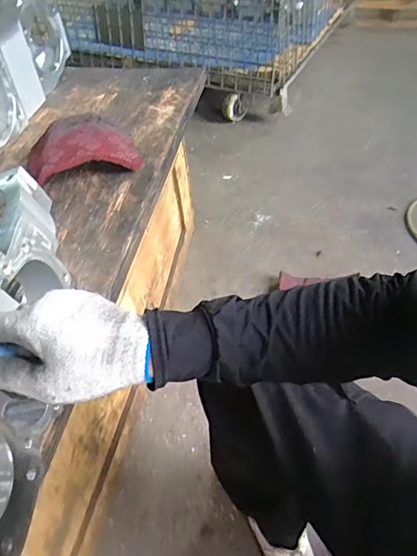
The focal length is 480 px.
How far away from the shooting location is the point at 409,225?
1.364 meters

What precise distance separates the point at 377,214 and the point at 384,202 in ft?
0.248

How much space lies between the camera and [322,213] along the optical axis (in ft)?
5.022

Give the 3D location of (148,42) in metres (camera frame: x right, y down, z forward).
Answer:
(-0.244, -0.960, 1.926)

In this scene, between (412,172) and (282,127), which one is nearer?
(412,172)

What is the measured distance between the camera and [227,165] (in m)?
1.763

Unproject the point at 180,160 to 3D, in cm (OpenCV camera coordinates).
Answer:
(-7.6, -31.3, 126.4)

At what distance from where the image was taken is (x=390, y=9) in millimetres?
2472

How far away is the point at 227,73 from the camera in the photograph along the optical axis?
5.841ft

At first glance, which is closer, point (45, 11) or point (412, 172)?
point (45, 11)

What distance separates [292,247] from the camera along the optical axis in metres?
1.371

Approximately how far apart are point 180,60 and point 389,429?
1.749 metres

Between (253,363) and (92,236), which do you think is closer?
(253,363)

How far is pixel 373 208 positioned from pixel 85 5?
1.473 m

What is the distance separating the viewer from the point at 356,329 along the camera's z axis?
0.371 metres

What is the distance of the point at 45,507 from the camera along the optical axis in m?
0.744

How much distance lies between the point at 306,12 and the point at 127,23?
738 millimetres

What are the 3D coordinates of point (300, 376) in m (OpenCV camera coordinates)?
(0.077, 0.083, 0.407)

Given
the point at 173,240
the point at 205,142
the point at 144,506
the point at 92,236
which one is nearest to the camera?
the point at 92,236

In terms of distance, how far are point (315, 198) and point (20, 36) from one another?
97.9cm

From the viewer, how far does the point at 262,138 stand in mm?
1831

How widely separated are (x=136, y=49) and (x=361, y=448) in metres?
1.846

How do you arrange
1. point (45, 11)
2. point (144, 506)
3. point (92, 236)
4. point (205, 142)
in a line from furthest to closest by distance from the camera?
1. point (205, 142)
2. point (45, 11)
3. point (144, 506)
4. point (92, 236)
